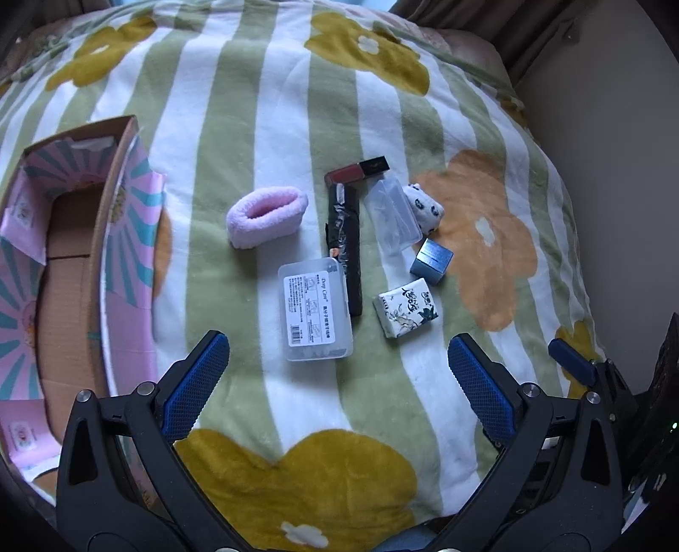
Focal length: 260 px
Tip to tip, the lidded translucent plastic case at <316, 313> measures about 3.4 inches.
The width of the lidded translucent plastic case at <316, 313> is 2.3 inches.
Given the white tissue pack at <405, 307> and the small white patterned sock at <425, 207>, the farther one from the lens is the small white patterned sock.
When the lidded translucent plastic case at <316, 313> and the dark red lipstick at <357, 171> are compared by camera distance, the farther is the dark red lipstick.
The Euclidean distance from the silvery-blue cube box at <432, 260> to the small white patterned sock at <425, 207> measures 2.7 inches.
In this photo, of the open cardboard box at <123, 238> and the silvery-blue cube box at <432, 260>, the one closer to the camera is the open cardboard box.
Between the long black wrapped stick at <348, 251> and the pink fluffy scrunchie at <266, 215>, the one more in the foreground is the pink fluffy scrunchie.
